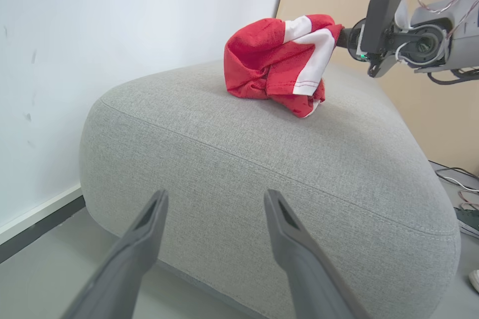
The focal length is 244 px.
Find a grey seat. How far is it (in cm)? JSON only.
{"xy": [244, 164], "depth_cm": 28.8}
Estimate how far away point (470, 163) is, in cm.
120.1
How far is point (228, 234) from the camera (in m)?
0.307
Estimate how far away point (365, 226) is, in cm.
25.7
